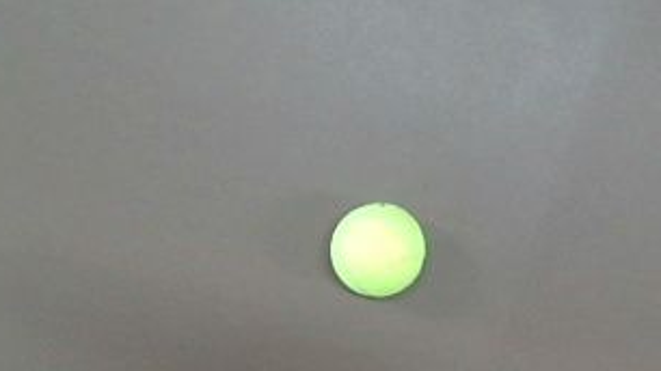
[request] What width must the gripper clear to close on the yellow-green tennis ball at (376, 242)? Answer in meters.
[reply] ~0.064m
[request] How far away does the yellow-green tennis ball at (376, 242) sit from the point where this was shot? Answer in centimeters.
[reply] ~57.2cm
